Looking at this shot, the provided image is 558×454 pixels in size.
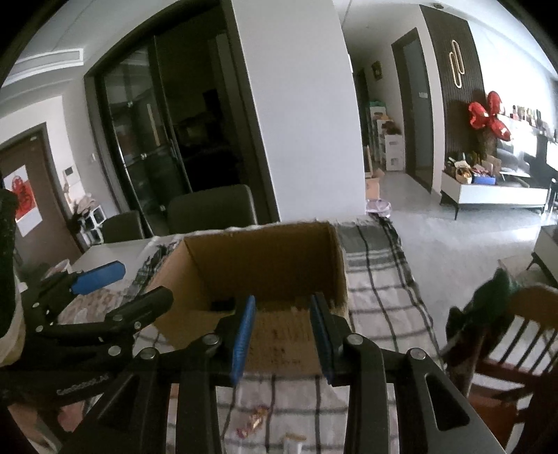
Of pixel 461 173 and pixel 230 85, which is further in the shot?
pixel 461 173

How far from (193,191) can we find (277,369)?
5.421ft

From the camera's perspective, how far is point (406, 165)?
2828 millimetres

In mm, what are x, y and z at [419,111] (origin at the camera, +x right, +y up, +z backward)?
(1847, 1736, -2075)

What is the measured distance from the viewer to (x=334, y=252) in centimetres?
26.7

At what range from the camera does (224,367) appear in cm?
6.4

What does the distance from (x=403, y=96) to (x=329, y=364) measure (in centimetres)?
351.0

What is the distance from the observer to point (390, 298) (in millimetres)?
323

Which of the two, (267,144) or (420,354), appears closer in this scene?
(420,354)

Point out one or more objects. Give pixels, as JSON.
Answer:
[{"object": "wooden chair", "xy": [519, 337]}]

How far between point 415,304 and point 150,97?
1926 millimetres

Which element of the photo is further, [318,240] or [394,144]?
[394,144]

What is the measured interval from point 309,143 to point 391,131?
8.330 ft

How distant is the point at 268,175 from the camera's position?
132.0 centimetres

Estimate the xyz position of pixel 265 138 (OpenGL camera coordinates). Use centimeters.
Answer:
(-10.4, 61.0, -119.1)

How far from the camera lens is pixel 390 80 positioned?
239.3 centimetres

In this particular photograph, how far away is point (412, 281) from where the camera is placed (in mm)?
332

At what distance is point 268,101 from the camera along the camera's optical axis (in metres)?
1.058
